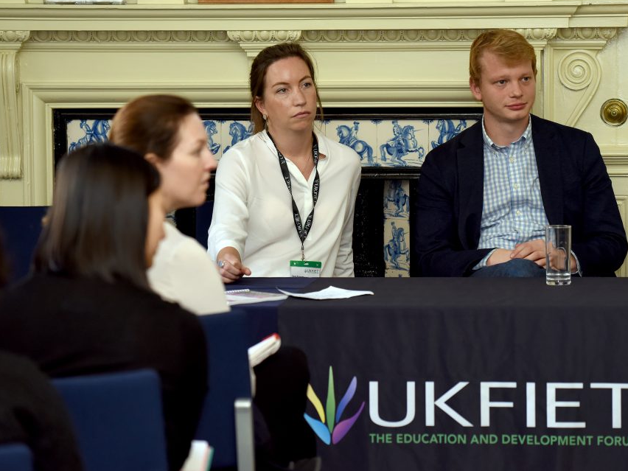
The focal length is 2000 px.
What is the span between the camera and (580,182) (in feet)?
22.2

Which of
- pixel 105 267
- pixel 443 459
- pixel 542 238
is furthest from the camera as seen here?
pixel 542 238

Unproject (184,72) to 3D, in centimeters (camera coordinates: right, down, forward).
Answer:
(-57, -72, 877)

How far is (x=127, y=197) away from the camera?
301 centimetres

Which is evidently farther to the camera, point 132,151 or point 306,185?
point 306,185

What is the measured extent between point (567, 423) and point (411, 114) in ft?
13.8

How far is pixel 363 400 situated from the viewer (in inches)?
185

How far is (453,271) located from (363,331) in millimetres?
1844

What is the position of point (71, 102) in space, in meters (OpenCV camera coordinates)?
(-1.07, -0.59, 8.81)

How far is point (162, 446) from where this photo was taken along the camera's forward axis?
2.71 metres

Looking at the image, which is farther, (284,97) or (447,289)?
(284,97)

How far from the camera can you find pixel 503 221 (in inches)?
269

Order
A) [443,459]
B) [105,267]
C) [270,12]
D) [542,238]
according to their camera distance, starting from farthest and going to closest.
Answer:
[270,12], [542,238], [443,459], [105,267]

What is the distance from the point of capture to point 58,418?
2.23 metres

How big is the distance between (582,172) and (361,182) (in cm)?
214

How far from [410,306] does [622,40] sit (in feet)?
13.7

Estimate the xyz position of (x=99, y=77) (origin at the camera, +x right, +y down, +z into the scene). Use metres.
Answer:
(-0.94, -0.70, 8.80)

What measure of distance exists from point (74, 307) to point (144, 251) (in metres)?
0.22

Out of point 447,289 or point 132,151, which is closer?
point 132,151

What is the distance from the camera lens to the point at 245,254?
6880 mm

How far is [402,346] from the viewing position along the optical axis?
15.3ft

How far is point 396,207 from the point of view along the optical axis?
8.92m

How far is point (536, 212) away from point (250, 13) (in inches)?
86.2
